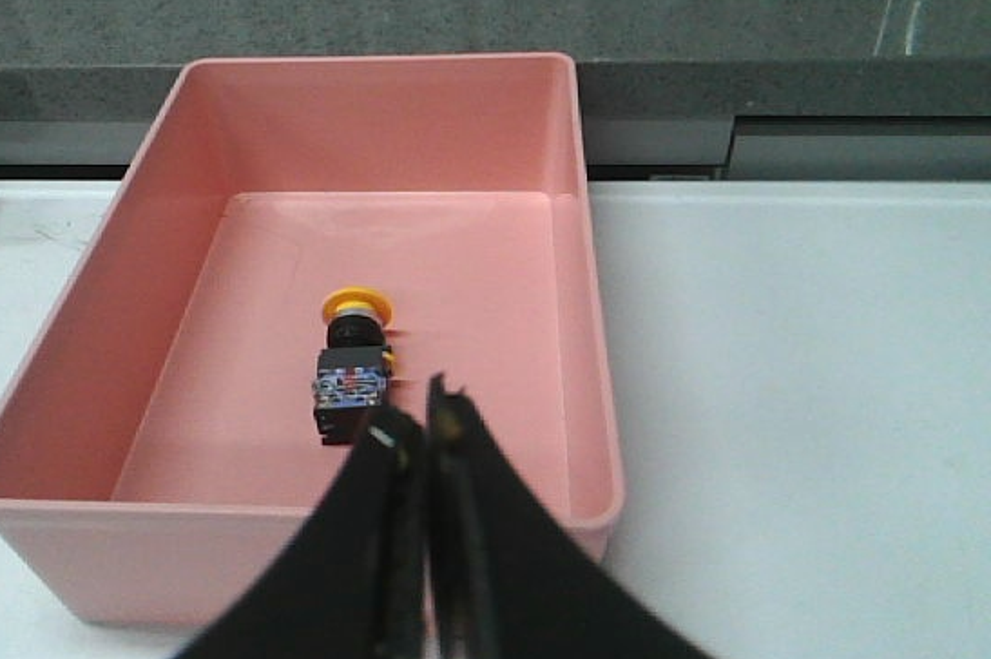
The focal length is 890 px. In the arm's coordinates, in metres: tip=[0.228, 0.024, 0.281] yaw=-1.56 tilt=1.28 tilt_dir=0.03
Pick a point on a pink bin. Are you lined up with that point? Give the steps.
Pink bin: at (147, 462)
Where the gripper would land if lowered vertically: below the image
Error right in the image ~ -0.156 m
Error up in the image ~ 0.209 m
Image right, in the arm's axes = (cos(yaw), sin(yaw)) = (cos(-1.56), sin(-1.56)) = (0.011, -1.000)
Image up, in the arm's axes = (-sin(yaw), cos(yaw)) = (1.000, 0.011)
Move = error right * image right + error up * image up = -0.156 * (0.011, -1.000) + 0.209 * (1.000, 0.011) = (0.207, 0.158) m
Goal = tip + move = (0.228, 0.024) + (0.207, 0.158) = (0.435, 0.182) m
Length of the move = sqrt(0.207**2 + 0.158**2) = 0.260 m
Lined up (within 0.02 m)? 0.260 >= 0.02, so no
